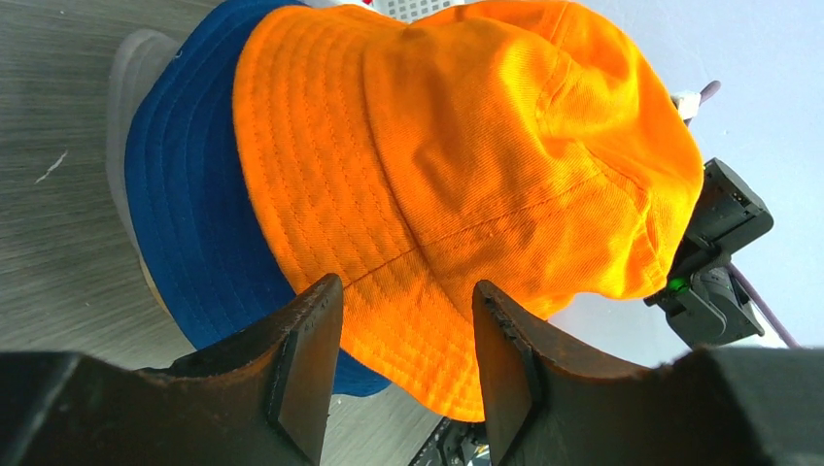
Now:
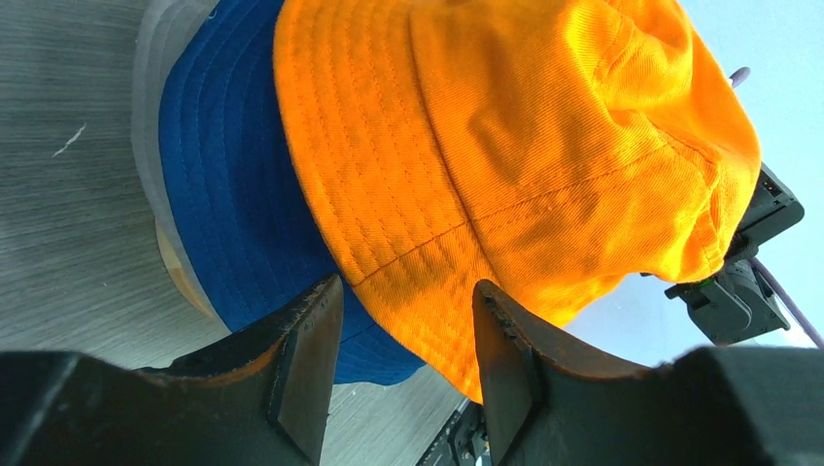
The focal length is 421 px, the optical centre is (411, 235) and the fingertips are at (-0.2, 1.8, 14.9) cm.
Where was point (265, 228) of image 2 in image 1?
[228, 256]
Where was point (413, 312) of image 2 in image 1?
[372, 333]
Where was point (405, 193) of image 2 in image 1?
[356, 222]
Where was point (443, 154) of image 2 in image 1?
[391, 185]
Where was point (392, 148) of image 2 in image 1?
[342, 180]
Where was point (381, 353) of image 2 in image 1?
[350, 369]
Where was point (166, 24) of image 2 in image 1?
[137, 61]
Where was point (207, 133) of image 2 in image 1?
[170, 168]
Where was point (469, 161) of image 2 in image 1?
[415, 191]
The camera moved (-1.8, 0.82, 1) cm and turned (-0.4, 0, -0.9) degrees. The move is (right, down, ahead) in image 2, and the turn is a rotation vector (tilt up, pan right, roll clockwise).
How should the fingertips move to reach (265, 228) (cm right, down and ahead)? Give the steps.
Match in image 1: (228, 256)
Lens distortion: small
With the camera's turn undone = (228, 256) rotated by (0.4, 0, 0.9) degrees = (228, 250)
Parallax in x = 228 - 265 = -37 px
Pixels from centre = 228 - 411 = -183 px
Depth = (focal length · move right - pixels from centre · move ahead) / parallax = (421 · (-1.8) - (-183) · 1) / (-37) = (-757.8 - (-183)) / (-37) = -574.8 / (-37) = 15.5 cm
Right of the camera = (x - centre x) · depth / focal length = (265 - 411) · 15.5 / 421 = -5.4 cm
Down from the camera = (y - centre y) · depth / focal length = (228 - 235) · 15.5 / 421 = -0.3 cm
From the fingertips = (right, down, depth) - fingertips = (-5.4, -0.3, 15.5) - (-0.2, 1.8, 14.9) = (-5.2, -2.1, 0.6) cm
If I closed now, would that point be between the fingertips? no
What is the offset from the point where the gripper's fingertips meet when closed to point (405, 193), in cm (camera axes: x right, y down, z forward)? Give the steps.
Match in image 1: (356, 222)
Lens distortion: small
With the camera's turn undone = (356, 222) rotated by (0.4, 0, 0.9) degrees = (356, 218)
Parallax in x = 356 - 405 = -49 px
Pixels from centre = 356 - 411 = -55 px
Depth = (focal length · move right - pixels from centre · move ahead) / parallax = (421 · (-1.8) - (-55) · 1) / (-49) = (-757.8 - (-55)) / (-49) = -702.8 / (-49) = 14.3 cm
Right of the camera = (x - centre x) · depth / focal length = (405 - 411) · 14.3 / 421 = -0.2 cm
Down from the camera = (y - centre y) · depth / focal length = (193 - 235) · 14.3 / 421 = -1.4 cm
From the fingertips = (right, down, depth) - fingertips = (-0.2, -1.4, 14.3) - (-0.2, 1.8, 14.9) = (0.0, -3.2, -0.6) cm
If I closed now, would that point be between the fingertips? no
